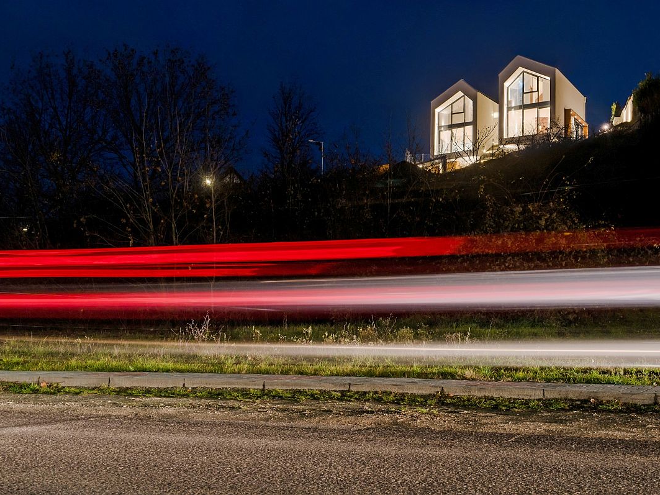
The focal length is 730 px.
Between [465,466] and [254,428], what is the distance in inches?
101

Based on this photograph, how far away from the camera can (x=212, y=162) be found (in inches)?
1076

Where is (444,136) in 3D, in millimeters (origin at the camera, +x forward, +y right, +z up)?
(65166, 10134, 9803)

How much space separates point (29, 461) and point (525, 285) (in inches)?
519

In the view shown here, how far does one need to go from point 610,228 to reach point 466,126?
1728 inches

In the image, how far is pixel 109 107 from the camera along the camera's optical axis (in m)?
29.6

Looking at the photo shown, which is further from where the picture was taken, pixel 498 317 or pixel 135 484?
pixel 498 317

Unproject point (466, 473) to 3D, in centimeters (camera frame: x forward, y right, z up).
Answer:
(593, 110, -182)

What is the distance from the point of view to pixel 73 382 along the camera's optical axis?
11.1 m

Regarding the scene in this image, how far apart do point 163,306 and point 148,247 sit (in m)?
2.75

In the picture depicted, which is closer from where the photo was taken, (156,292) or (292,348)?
(292,348)

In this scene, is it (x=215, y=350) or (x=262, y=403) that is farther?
(x=215, y=350)

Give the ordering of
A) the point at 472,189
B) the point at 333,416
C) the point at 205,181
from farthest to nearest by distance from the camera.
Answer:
the point at 472,189 → the point at 205,181 → the point at 333,416

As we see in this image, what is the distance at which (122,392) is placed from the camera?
407 inches

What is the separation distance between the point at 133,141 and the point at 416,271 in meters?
12.4

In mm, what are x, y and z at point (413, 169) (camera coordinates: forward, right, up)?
(33680, 3842, 3558)

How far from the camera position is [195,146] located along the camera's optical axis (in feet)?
90.0

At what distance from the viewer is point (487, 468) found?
6091mm

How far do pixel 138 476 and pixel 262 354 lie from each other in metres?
8.31

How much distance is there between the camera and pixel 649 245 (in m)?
20.7

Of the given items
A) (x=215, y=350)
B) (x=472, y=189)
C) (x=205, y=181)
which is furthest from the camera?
(x=472, y=189)

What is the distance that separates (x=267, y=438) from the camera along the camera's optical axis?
23.9ft

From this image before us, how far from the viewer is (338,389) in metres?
10.2
